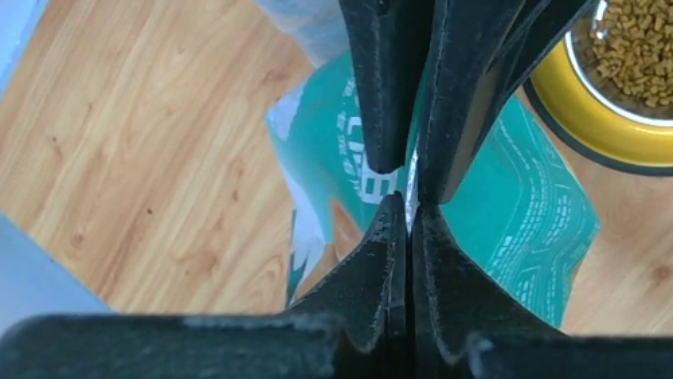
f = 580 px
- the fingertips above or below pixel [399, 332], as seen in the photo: above
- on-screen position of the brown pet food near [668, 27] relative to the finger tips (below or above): above
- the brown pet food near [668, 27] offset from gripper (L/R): 175 mm to the right
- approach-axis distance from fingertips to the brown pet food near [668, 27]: 232 mm
